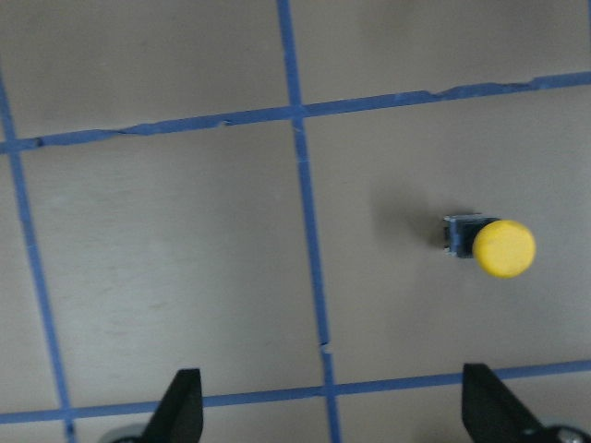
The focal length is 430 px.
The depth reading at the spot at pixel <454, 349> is 367mm.
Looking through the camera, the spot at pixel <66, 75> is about 348mm away.
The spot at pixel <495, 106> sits 339mm from the camera.
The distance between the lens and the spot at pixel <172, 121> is 350mm.
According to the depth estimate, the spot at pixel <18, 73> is 349mm from the camera.
